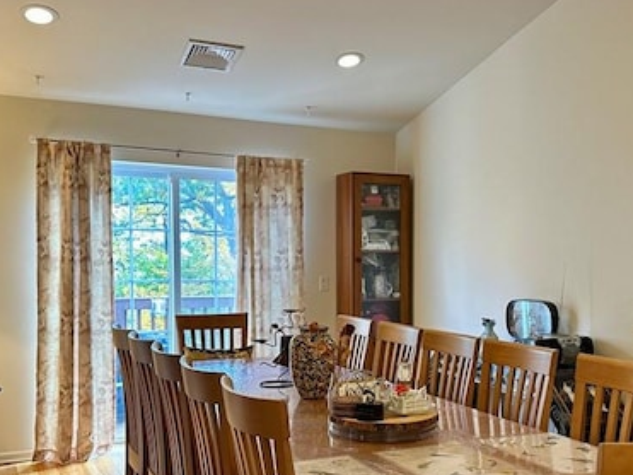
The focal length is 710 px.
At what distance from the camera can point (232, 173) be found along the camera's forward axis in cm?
532

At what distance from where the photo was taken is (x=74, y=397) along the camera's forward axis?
4669 millimetres

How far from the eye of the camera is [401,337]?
3214 mm

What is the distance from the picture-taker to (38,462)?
15.0 ft

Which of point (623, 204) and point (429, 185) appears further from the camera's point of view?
point (429, 185)

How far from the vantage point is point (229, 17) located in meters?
3.86

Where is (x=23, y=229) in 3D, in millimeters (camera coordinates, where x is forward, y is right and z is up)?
(4707, -1858, 38)

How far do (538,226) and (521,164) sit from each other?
0.42m

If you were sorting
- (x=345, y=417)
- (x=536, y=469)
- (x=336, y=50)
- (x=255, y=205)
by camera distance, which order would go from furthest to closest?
(x=255, y=205) > (x=336, y=50) > (x=345, y=417) > (x=536, y=469)

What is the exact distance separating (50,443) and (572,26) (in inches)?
159

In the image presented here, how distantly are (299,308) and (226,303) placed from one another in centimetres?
54

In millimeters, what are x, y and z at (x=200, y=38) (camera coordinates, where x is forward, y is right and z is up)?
(4051, -624, 1077)

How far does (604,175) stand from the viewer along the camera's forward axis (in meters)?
3.72

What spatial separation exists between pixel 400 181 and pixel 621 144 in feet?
7.00

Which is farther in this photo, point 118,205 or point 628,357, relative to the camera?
point 118,205

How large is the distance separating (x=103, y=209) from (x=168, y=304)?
0.81m

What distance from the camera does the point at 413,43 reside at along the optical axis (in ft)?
14.3

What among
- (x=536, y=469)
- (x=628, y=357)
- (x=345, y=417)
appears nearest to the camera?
(x=536, y=469)

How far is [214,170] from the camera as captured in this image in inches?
207

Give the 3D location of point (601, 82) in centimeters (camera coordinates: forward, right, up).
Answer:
(376, 152, 82)

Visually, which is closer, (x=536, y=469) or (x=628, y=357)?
(x=536, y=469)

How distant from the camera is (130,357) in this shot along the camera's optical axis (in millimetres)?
3043

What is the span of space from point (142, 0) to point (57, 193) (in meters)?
1.60
